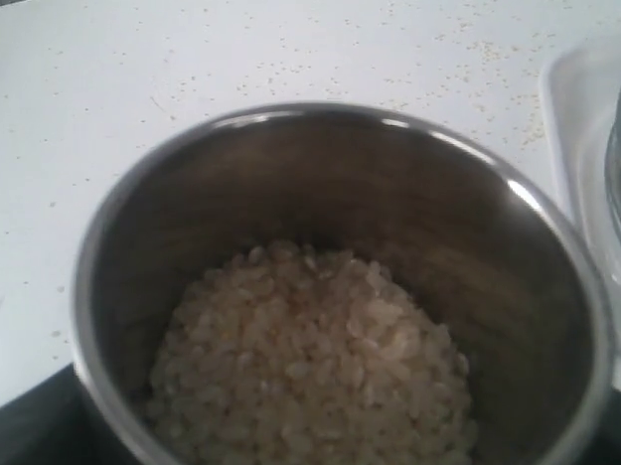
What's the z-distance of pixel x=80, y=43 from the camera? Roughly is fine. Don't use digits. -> Forty centimetres
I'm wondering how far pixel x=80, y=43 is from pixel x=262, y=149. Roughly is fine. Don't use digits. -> Thirty-seven centimetres
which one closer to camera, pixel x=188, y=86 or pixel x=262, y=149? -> Pixel x=262, y=149
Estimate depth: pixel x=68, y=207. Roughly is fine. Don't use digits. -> Thirty-three centimetres
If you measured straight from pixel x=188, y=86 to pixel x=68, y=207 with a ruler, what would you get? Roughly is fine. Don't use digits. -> Twelve centimetres
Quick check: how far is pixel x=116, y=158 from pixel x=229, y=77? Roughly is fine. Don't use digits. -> Ten centimetres
